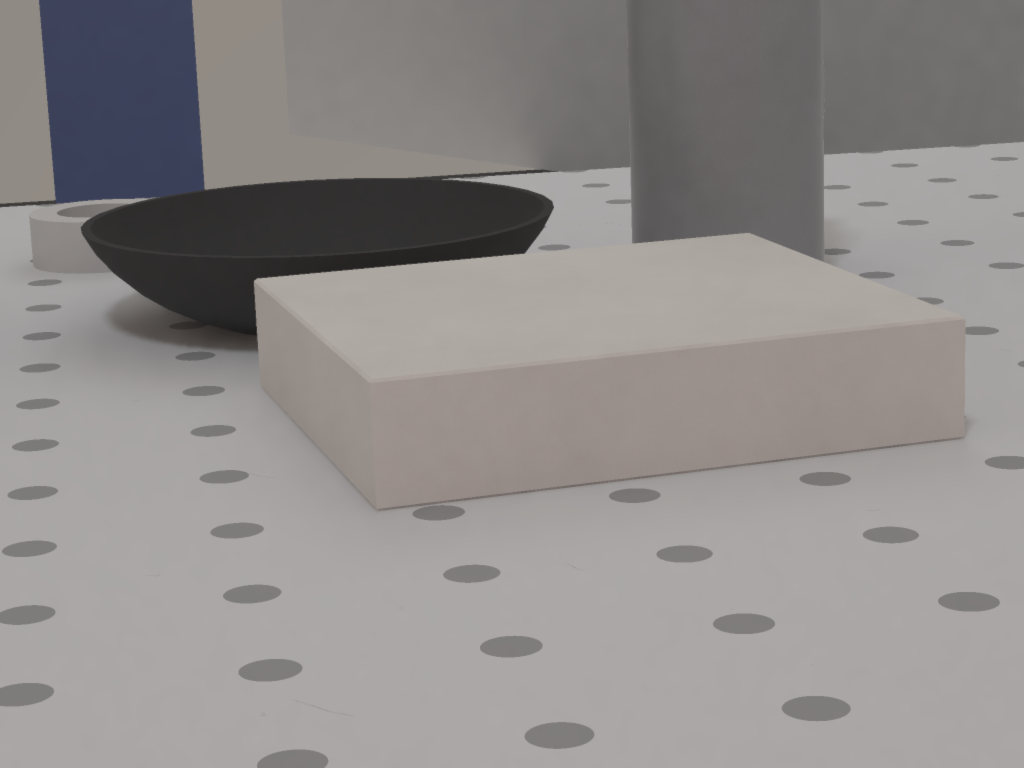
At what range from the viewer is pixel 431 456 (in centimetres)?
54.7

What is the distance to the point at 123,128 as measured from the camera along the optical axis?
3.89 m

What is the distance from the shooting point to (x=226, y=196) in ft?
2.69

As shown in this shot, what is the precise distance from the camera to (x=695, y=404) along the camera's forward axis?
56.4 centimetres

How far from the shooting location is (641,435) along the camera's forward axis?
56.2 cm

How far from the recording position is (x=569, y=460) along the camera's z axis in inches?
21.94

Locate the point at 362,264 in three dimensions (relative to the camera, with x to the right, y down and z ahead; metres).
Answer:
(-0.044, -0.035, 0.691)

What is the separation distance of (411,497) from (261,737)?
0.14 metres

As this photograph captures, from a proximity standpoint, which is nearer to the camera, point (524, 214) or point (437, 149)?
point (524, 214)

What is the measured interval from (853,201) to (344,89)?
202.16 inches

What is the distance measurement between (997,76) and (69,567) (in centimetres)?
403.0

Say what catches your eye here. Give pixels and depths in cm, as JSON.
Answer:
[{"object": "box", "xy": [602, 366], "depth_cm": 55.5}, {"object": "mug", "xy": [727, 120], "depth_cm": 75.4}]

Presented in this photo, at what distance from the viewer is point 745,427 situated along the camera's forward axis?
570 mm

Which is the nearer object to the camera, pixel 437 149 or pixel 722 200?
pixel 722 200

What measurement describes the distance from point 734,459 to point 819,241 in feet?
0.74

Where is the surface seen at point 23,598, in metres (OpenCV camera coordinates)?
(-0.103, 0.045, 0.494)

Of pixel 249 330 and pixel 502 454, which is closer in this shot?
pixel 502 454

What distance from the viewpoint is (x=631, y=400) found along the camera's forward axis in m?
0.56
